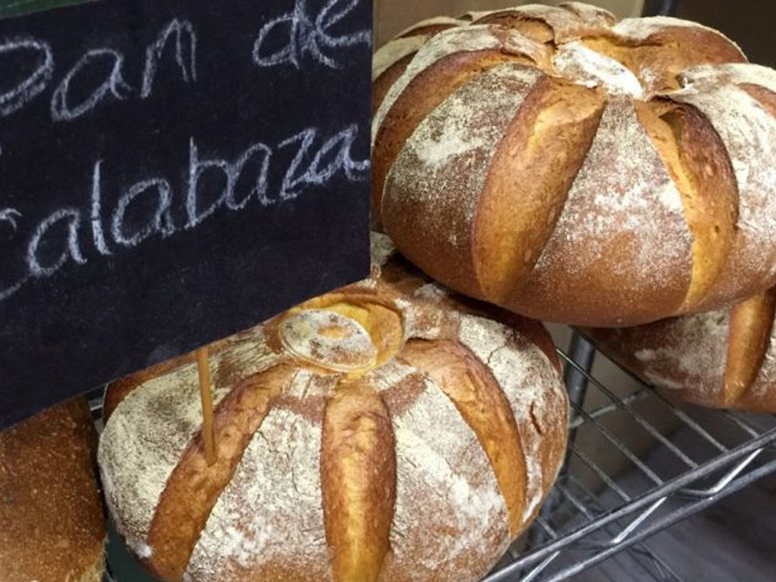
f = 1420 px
**Question:** What's the distance from my viewpoint to the wooden stick? Report lengths in cm. Number only.
**Answer:** 71.1

**Question:** The point at 728,174 is how far from the camera? Report lengths in cm. Number only.
**Answer:** 78.0

**Question:** What's the range from the camera to the pumpkin-shaped bread loaf at pixel 339,456? Report lengths in cm. Number only.
**Answer:** 73.5

